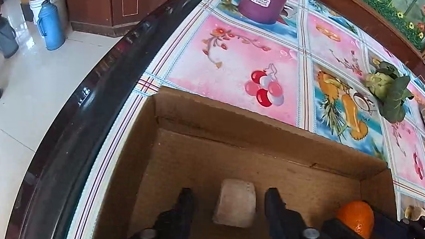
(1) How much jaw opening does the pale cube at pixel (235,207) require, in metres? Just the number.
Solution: 0.022
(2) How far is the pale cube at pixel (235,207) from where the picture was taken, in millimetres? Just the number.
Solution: 109
